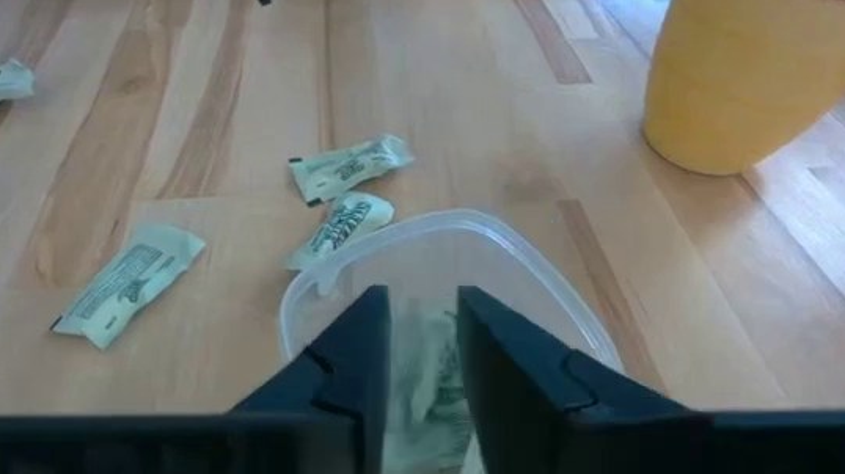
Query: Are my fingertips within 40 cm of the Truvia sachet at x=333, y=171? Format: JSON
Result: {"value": true}
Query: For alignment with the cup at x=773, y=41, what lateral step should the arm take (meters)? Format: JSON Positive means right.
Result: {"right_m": 0.143}
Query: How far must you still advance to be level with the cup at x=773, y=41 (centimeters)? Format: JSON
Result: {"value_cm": 11.7}
